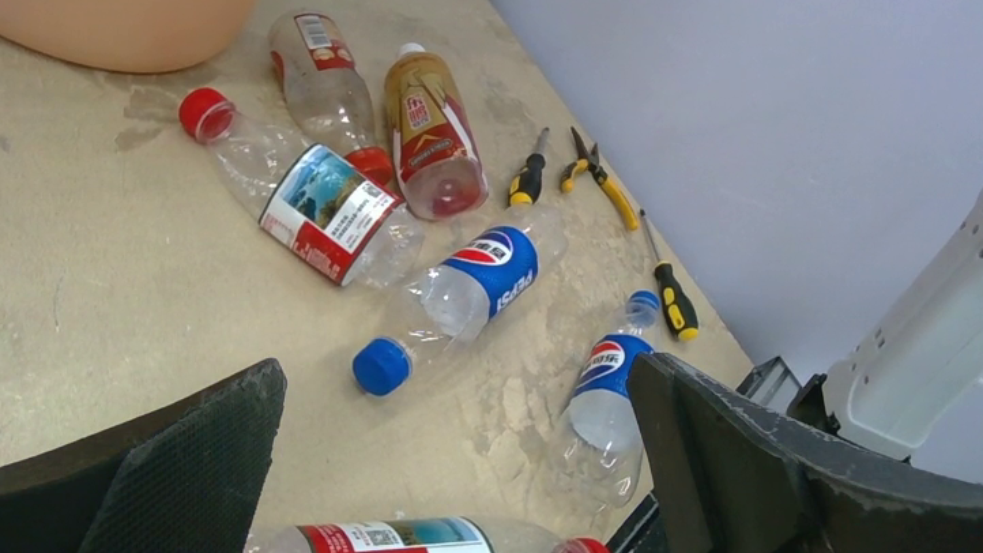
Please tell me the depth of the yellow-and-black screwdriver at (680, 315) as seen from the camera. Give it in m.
0.619 m
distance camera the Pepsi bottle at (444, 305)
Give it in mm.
374 mm
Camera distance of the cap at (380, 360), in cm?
33.1 cm
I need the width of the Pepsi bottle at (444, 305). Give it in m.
0.052 m
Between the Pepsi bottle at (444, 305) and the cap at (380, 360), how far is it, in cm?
6.1 cm
